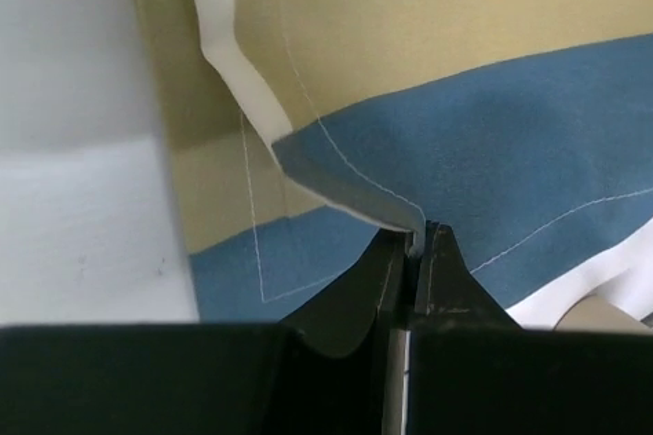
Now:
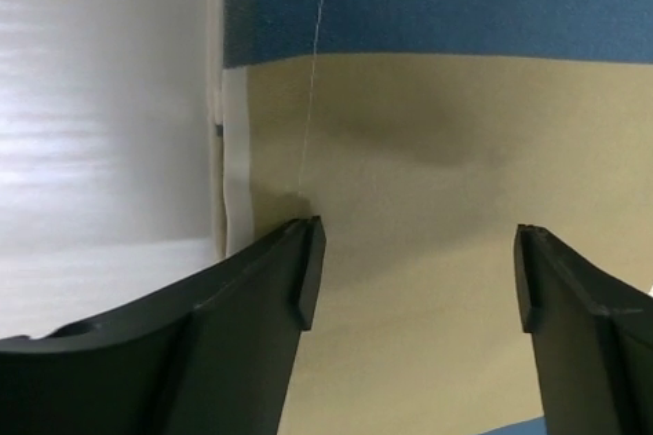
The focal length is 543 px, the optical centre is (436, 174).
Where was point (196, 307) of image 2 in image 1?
on the gripper
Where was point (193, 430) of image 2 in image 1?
on the gripper
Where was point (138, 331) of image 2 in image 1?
on the gripper
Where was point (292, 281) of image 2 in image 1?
on the gripper
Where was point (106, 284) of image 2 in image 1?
out of view
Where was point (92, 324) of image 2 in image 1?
on the gripper
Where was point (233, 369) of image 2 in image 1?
on the gripper
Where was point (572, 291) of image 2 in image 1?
on the gripper
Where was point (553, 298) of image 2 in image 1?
on the gripper
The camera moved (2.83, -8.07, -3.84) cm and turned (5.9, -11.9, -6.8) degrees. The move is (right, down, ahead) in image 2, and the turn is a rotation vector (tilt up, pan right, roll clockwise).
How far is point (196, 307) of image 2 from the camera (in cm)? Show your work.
Match in image 1: it moves with the camera, so can't triangulate
Depth by eye ≈ 8.6 cm
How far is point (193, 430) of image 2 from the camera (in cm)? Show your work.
Match in image 1: it moves with the camera, so can't triangulate
Depth by eye ≈ 8.1 cm
